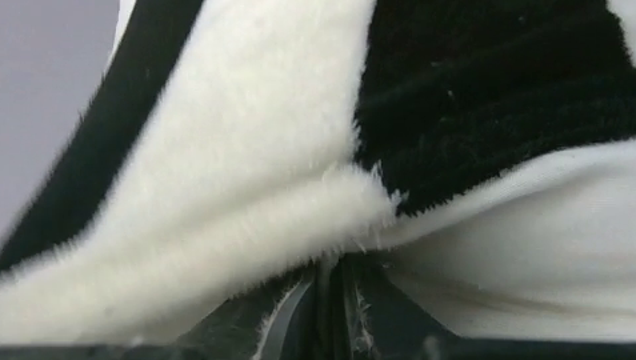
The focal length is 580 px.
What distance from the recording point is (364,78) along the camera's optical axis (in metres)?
0.153

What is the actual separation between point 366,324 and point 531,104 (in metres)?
0.087

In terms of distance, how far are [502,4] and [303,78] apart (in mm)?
60

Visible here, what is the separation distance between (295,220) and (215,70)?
0.057m

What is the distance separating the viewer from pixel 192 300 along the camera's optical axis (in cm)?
13.6

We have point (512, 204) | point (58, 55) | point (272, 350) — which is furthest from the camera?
point (58, 55)

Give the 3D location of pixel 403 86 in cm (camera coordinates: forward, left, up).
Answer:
(14.9, -2.2, 2.4)

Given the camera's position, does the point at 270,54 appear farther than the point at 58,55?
No

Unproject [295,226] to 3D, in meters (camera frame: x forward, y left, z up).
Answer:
(0.134, 0.005, -0.011)

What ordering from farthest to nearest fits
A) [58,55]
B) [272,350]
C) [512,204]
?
1. [58,55]
2. [512,204]
3. [272,350]

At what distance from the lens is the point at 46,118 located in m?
0.637

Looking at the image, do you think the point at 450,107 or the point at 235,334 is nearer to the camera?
the point at 235,334

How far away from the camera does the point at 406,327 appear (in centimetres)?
8.5

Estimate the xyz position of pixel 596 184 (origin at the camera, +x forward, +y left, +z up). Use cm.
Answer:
(13.3, -6.5, -0.1)

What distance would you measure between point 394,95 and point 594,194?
0.176 ft

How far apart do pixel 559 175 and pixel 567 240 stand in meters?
0.015

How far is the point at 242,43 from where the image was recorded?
16.9 cm

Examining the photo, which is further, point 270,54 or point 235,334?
point 270,54

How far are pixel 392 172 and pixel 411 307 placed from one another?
49mm

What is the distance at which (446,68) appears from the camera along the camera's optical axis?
15.0 cm

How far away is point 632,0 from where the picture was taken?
0.539 feet

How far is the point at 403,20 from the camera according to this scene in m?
0.160

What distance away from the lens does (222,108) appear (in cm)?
15.9
